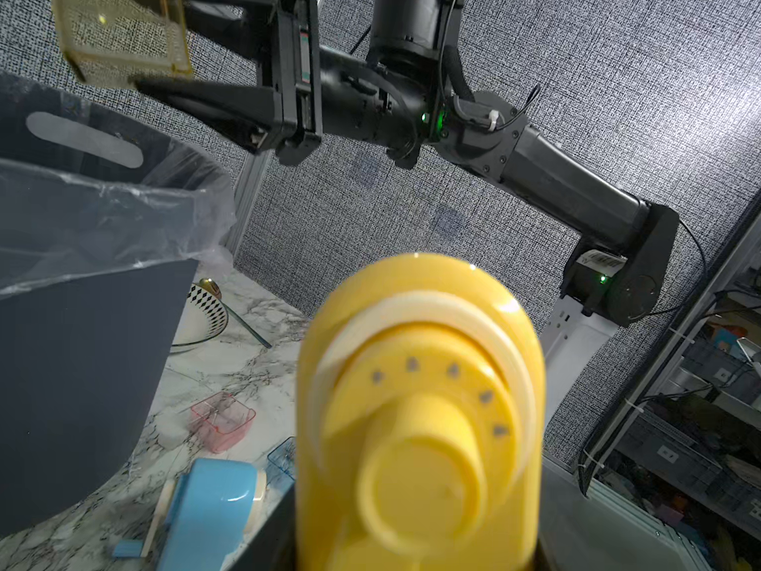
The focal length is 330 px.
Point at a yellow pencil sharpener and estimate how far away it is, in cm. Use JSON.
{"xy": [422, 360], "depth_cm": 5.7}
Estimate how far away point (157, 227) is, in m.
0.204
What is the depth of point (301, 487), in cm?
6.5
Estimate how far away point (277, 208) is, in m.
0.829
